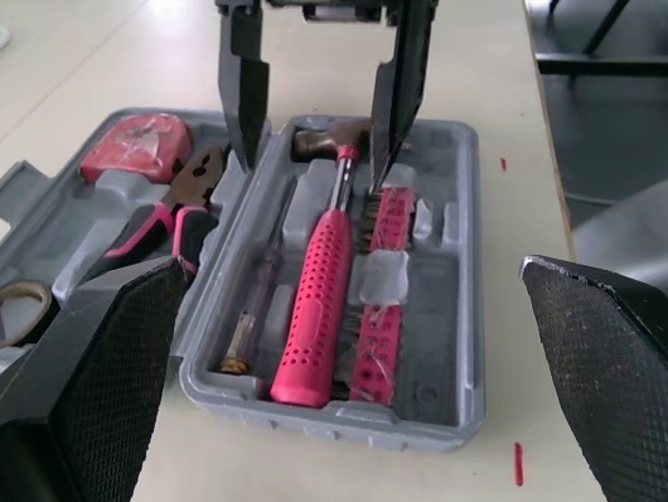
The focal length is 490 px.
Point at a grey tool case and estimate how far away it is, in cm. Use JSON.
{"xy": [64, 221], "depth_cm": 27.9}
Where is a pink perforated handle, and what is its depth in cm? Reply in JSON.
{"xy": [303, 382], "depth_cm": 18.9}
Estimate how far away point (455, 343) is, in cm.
21.3
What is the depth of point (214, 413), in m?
0.19
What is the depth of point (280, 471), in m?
0.18
